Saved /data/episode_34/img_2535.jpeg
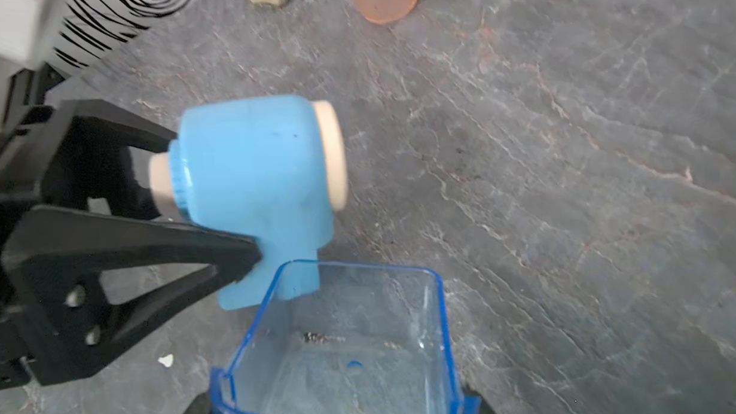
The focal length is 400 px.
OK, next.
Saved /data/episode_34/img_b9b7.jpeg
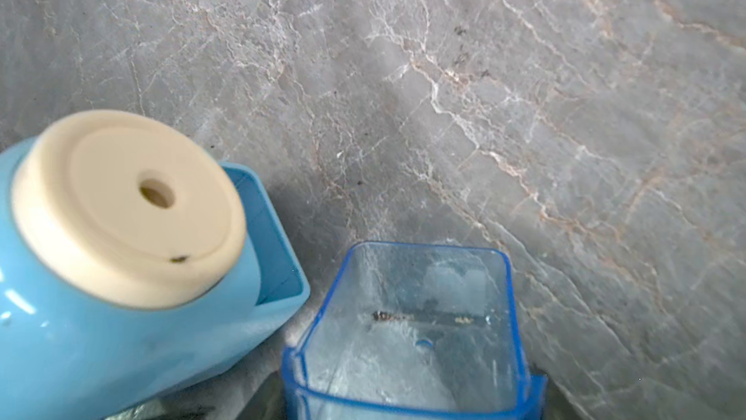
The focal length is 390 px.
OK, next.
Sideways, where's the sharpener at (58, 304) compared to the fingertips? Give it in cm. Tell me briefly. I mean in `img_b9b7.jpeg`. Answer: 6.4 cm to the left.
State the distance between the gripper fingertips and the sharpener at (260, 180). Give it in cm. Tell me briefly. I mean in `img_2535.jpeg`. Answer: approx 8.4 cm
